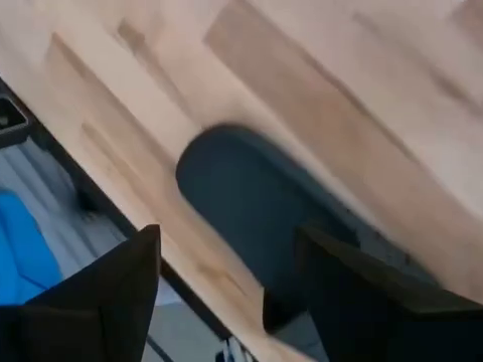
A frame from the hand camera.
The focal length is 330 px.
How far do I need to slide sideways to line up with the lone slide near (265, 202)? (in centimeters) Leave out the unit. Count left as positive. -3.8
How far ahead of your fingertips is the lone slide near (265, 202), counting only the way the gripper faces? (in centimeters) Leave out the unit. 13.3
